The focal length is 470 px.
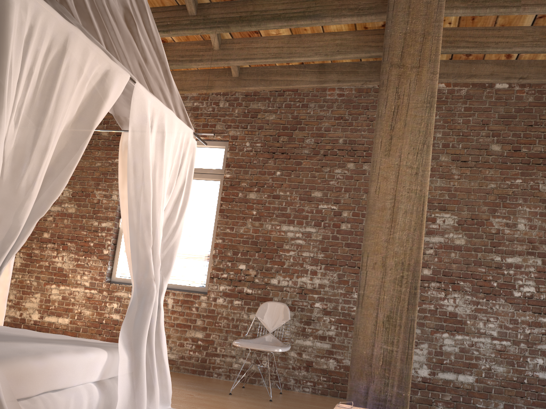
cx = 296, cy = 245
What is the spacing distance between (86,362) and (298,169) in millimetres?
3132

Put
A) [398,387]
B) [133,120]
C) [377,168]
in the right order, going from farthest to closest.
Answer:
1. [133,120]
2. [377,168]
3. [398,387]

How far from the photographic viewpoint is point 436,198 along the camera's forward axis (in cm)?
484

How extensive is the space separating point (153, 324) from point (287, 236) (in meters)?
2.21

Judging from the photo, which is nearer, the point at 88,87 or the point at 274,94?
the point at 88,87

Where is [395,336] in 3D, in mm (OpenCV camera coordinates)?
(468, 427, 2202)

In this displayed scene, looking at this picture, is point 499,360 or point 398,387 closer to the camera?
point 398,387

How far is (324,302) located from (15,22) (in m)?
3.69

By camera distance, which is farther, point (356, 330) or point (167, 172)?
point (167, 172)

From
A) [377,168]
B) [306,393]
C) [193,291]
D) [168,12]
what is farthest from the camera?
[193,291]

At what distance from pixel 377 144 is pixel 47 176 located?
1.60 metres

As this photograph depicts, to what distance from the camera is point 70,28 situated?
218cm

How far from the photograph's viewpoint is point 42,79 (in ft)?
6.87

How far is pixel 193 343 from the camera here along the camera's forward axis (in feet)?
17.0

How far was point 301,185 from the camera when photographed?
5161mm

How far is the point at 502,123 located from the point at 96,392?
439 cm

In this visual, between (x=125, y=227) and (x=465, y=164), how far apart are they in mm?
3359

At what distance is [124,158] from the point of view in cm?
364

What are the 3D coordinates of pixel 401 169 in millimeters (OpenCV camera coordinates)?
(514, -373, 2303)

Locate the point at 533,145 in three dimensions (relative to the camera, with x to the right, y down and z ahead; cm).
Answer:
(236, -100, 470)

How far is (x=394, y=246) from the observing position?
89.0 inches

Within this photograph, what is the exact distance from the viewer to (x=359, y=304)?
2.26 metres

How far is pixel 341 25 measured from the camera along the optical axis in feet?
14.8
